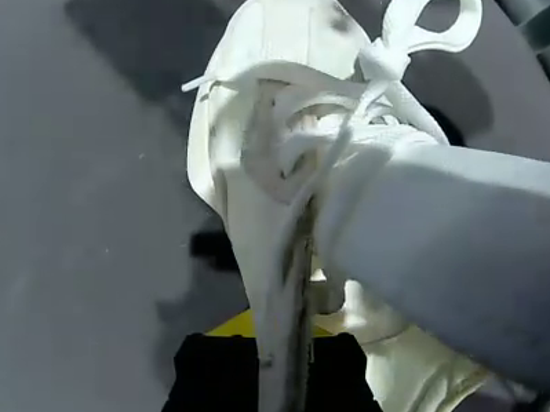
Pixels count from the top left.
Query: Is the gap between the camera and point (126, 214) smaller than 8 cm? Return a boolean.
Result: False
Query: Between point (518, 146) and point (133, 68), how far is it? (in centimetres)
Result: 36.7 cm
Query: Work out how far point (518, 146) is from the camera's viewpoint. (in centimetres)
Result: 21.1 cm
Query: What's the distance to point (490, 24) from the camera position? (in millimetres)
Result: 209 mm
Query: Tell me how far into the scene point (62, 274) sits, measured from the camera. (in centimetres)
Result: 20.5 cm
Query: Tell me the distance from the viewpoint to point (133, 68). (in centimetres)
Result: 20.4 cm
